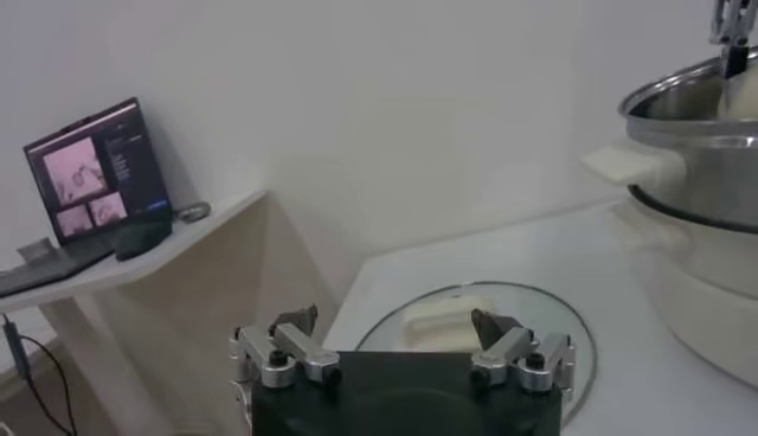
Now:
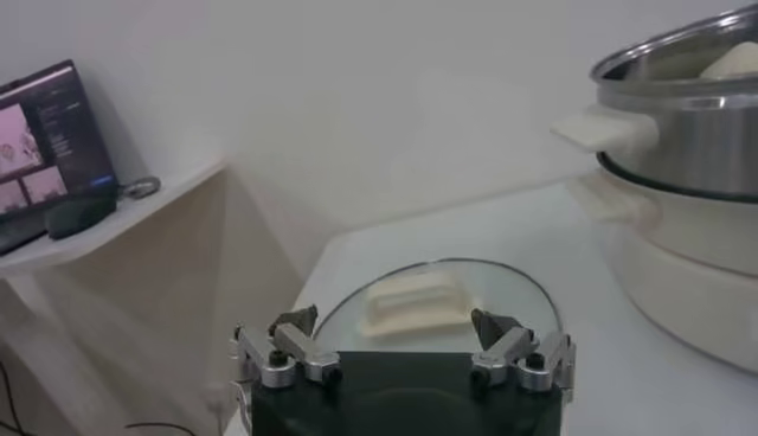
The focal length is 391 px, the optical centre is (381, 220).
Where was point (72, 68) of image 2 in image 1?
[136, 104]
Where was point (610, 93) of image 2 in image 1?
[638, 128]
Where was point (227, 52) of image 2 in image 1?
[272, 87]
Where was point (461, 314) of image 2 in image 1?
hidden
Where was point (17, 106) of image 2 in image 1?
[88, 138]
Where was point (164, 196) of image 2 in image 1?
[213, 220]
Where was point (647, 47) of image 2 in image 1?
[676, 79]
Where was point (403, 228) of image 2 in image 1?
[437, 251]
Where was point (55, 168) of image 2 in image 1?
[117, 194]
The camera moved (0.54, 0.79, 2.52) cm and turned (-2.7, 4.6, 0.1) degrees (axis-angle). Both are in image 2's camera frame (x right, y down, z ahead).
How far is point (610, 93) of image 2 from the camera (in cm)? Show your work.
Same point in image 1: (638, 128)
Lens distortion: small
Corrected for the turn = (638, 128) rotated by (2.7, -4.6, -0.1) degrees = (598, 113)
Shift in y = 113 - 93 = 20 px
Pixels from centre = 113 - 220 = -107 px
Depth = (focal length × move down - pixels from centre × move ahead) / shift = (391 × 0.79 - (-107) × 2.52) / 20 = (308.89 - (-269.64)) / 20 = 578.53 / 20 = 28.9 cm
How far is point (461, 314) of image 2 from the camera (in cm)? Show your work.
Same point in image 1: hidden, so can't triangulate
Estimated depth ≈ 40.6 cm
